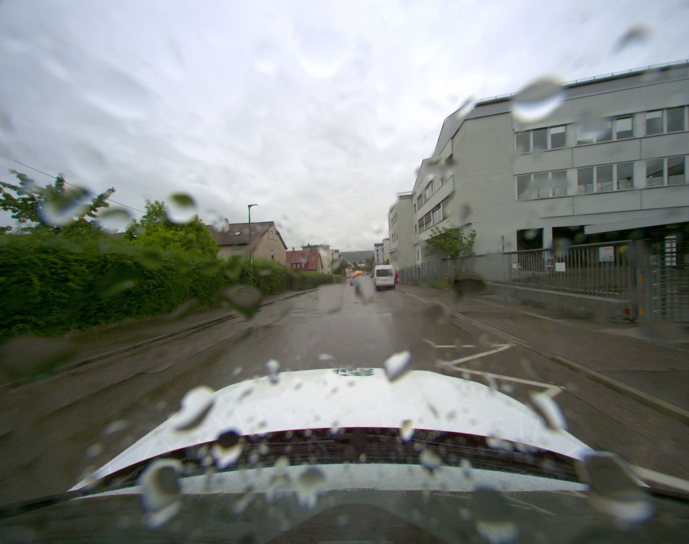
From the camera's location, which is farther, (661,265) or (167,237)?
(167,237)

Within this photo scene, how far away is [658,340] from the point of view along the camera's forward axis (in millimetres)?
5014

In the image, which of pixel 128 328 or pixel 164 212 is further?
pixel 164 212

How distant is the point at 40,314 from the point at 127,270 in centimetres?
229

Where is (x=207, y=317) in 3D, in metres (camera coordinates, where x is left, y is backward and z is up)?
(5.53, -10.03, -1.81)

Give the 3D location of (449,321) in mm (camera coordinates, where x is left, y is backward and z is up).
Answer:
(-2971, -7623, -1476)

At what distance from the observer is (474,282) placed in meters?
15.4

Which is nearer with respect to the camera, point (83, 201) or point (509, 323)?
point (509, 323)

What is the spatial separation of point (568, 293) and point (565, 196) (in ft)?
46.7

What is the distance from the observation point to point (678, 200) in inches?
661

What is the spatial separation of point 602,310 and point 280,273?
20195 millimetres

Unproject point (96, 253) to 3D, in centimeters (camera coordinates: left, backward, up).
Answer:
(699, -712, 47)

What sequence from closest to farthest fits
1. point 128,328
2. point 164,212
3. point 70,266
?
point 70,266, point 128,328, point 164,212

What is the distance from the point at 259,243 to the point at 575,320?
27952 mm

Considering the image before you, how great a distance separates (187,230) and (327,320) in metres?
10.2

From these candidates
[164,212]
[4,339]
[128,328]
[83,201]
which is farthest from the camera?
[164,212]

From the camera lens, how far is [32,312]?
577cm

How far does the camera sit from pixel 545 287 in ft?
31.5

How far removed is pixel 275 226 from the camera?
3485 centimetres

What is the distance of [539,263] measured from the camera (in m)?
9.84

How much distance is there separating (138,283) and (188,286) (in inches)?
91.5

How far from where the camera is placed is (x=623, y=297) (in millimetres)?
6755

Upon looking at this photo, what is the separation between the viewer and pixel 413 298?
14186 millimetres
